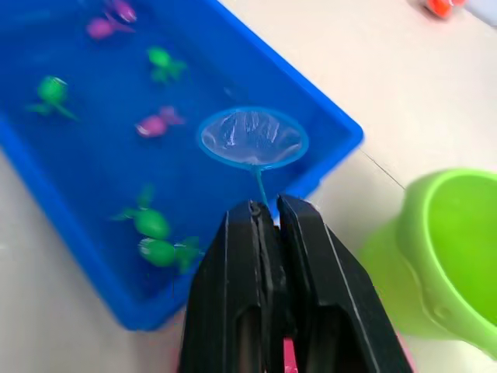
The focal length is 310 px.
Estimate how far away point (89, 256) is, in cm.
15.3
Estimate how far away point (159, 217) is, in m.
0.215
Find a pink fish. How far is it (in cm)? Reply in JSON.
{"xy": [154, 126], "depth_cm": 25.9}
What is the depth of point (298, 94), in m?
0.250
